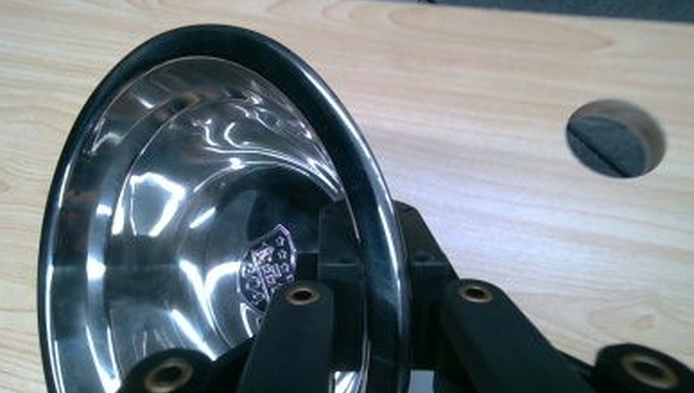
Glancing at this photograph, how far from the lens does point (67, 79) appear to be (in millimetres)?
280

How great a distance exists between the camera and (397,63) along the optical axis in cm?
25.3

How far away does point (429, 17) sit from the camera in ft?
0.865

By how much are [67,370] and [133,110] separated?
0.103 meters

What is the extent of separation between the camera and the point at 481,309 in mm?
66

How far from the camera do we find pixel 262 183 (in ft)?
0.528

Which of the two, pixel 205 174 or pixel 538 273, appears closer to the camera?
pixel 205 174

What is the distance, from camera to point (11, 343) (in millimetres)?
212

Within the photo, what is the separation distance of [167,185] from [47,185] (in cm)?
14.5

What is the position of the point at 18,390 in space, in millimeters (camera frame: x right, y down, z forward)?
(-178, 105, 203)

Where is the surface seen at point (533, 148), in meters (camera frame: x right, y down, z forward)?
(0.104, -0.027, 0.222)

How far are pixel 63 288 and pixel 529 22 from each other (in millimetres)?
293

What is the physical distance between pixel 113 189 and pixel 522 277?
0.643ft

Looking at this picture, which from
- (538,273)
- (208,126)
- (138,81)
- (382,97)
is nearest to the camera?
(138,81)

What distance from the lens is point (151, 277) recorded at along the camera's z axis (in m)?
0.167

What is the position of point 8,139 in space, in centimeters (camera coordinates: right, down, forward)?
(-23.9, -4.1, 26.6)

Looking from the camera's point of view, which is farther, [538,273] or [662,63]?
[662,63]

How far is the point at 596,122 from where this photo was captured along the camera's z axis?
0.758ft

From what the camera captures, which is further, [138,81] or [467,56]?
[467,56]

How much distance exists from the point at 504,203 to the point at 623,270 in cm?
6.3

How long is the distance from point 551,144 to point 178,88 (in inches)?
7.64

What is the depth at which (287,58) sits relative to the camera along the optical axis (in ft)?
0.286

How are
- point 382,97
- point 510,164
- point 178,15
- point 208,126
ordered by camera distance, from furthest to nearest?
point 178,15
point 382,97
point 510,164
point 208,126
